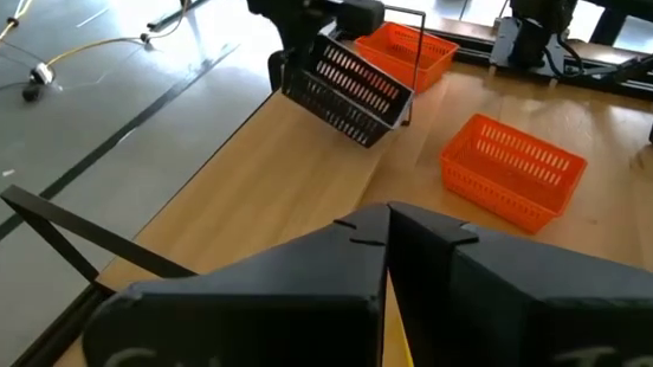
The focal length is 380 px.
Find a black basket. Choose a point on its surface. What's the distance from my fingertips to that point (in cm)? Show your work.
Where the fingertips would meet: pixel (386, 225), depth ≈ 11.0 cm
Black basket: pixel (344, 104), depth ≈ 48.7 cm
Forward = object depth − fingertip depth = 48.7 − 11.0 = 37.7 cm
Right of the fingertips ≈ -1.7 cm
Down from the fingertips ≈ -8.7 cm
Distance = √(forward² + right² + down²) = √(37.7² + (-1.7)² + (-8.7)²) = 38.7 cm
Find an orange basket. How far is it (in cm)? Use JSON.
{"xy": [508, 171], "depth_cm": 53.5}
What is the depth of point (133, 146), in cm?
178.7
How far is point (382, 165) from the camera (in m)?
0.546
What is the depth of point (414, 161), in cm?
55.1
